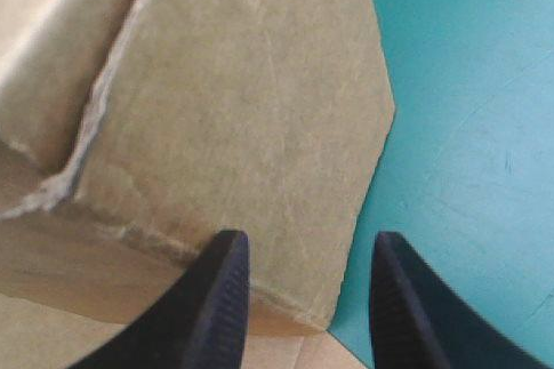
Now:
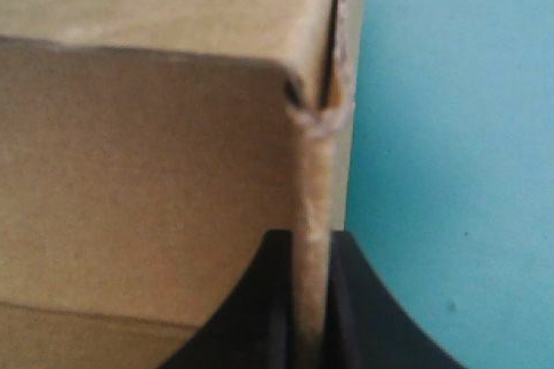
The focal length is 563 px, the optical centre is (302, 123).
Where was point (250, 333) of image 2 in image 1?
on the gripper
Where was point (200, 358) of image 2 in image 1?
on the gripper
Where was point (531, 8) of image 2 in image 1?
out of view
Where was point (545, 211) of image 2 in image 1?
out of view
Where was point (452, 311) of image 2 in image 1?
out of view
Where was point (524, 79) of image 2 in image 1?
out of view
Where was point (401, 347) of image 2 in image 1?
on the gripper
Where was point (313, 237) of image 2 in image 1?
moved
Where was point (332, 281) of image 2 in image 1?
on the gripper
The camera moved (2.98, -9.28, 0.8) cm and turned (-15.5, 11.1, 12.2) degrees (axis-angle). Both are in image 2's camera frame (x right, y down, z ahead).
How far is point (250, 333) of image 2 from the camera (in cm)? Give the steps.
Same point in image 1: it moves with the camera, so can't triangulate
Estimated depth ≈ 8.0 cm
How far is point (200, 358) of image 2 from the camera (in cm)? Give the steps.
Same point in image 1: it moves with the camera, so can't triangulate
Estimated depth ≈ 7.3 cm
